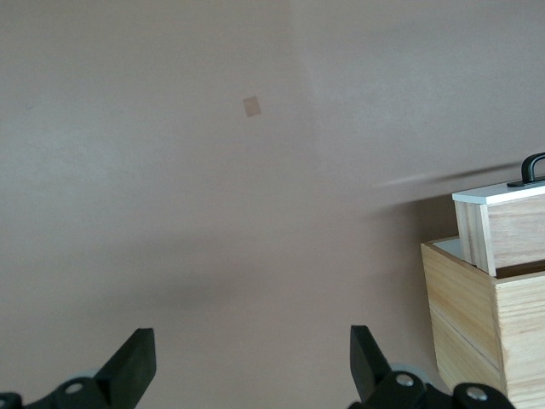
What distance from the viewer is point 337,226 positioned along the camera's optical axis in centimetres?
56.9

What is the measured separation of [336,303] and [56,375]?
1.771 feet

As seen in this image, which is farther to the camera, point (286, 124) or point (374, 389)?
point (286, 124)

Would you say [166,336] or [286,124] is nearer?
[286,124]

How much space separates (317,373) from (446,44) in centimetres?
60.8

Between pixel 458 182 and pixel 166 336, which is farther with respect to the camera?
pixel 166 336

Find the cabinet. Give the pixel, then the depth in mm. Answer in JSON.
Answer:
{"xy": [477, 332], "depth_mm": 427}

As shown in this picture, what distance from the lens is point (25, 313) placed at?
59.8 cm

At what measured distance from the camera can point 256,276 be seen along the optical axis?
1.912ft

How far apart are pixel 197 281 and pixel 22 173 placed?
1.157 ft

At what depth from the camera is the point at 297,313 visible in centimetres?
59.1

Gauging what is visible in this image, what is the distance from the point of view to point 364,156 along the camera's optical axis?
0.55 m

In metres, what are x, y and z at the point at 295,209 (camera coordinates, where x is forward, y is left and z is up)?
(0.566, -0.035, -0.002)

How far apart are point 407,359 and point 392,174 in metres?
0.34

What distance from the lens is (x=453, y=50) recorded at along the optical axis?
0.53 metres

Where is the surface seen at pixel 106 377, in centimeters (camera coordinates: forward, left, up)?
(11.4, 5.8, -5.9)

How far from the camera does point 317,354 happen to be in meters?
0.60

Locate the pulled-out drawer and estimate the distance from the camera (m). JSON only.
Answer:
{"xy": [502, 226], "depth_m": 0.437}

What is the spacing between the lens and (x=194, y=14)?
0.53m
